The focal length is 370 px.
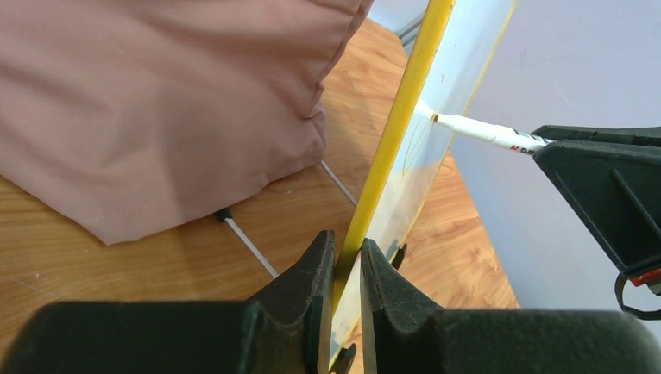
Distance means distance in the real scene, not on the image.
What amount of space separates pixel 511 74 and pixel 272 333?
0.861 meters

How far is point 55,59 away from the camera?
0.208 meters

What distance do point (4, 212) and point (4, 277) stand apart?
0.034m

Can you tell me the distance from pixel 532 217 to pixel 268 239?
646 millimetres

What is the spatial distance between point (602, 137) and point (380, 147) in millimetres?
133

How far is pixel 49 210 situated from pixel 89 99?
0.065 metres

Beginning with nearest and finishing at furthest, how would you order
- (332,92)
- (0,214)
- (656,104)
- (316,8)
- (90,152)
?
1. (0,214)
2. (90,152)
3. (316,8)
4. (332,92)
5. (656,104)

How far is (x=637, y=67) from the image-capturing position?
0.641 m

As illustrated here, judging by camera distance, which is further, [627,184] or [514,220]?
[514,220]

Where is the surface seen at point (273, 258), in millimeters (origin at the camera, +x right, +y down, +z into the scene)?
(-47, 60, 310)

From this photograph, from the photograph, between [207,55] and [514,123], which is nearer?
[207,55]

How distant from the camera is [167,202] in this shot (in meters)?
0.244

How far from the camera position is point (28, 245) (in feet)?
0.647

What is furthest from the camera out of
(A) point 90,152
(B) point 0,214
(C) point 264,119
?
(C) point 264,119

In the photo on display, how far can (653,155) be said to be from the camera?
6.15 inches

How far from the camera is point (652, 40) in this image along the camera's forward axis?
0.628 m

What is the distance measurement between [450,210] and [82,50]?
0.569 meters

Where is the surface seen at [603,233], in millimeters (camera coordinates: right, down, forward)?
(138, 24, 179)

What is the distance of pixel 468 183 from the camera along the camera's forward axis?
0.830 metres

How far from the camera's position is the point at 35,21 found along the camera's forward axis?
0.206 meters

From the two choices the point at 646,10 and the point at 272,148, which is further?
the point at 646,10

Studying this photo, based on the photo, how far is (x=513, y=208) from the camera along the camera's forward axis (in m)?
0.776

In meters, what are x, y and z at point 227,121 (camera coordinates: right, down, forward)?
(-0.078, -0.049, 0.288)
